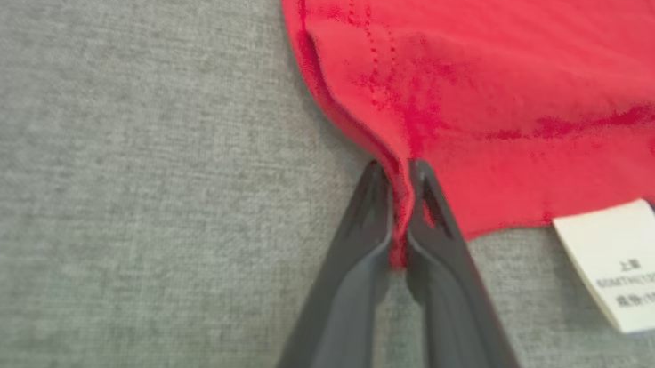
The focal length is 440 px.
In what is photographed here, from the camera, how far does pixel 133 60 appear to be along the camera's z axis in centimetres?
10.0

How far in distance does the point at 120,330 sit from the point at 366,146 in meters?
0.059

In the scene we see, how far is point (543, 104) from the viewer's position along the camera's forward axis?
112 mm

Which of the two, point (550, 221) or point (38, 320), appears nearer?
point (38, 320)

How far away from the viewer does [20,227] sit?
0.268ft

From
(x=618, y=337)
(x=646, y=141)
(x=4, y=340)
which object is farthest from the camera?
(x=646, y=141)

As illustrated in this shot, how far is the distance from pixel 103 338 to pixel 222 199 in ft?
0.100

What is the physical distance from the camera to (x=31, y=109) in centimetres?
9.0

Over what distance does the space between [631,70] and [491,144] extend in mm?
71

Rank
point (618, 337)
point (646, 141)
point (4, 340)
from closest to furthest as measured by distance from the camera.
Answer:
point (4, 340) < point (618, 337) < point (646, 141)

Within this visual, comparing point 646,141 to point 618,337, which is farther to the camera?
point 646,141

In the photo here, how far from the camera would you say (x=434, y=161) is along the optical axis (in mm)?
107

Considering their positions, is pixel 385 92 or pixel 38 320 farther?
pixel 385 92

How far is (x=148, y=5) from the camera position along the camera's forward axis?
4.20 inches

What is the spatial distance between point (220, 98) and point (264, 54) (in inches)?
0.69

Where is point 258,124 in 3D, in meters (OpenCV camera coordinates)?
(-0.015, -0.014, 0.100)

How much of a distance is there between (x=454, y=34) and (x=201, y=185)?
0.084m

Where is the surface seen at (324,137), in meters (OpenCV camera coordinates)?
(-0.001, -0.011, 0.103)

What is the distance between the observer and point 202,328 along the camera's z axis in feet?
0.269

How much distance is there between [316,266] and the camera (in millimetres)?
90

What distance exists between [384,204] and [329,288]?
0.024m

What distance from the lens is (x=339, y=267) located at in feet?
0.244

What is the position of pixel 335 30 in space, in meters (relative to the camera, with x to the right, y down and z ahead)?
(0.002, -0.039, 0.109)
